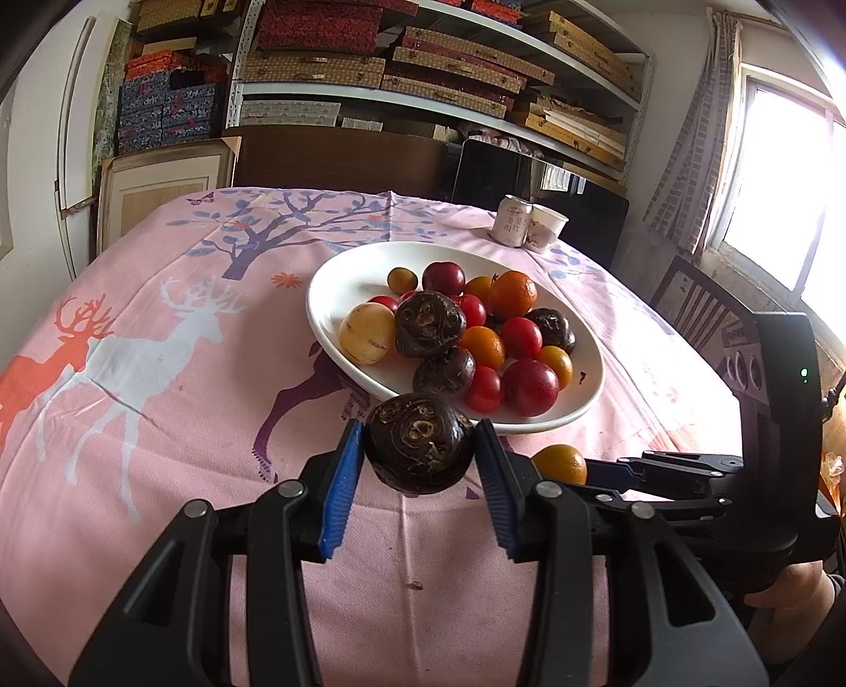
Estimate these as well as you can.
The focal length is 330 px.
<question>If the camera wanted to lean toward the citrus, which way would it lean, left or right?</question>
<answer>Right.</answer>
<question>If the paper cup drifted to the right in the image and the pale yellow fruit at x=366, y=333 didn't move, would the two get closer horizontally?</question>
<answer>No.</answer>
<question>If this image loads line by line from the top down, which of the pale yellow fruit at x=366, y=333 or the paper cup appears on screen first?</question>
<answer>The paper cup.</answer>
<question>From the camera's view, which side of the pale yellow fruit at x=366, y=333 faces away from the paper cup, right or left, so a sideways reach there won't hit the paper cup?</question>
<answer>Left.</answer>
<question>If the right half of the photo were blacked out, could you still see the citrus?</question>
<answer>No.</answer>
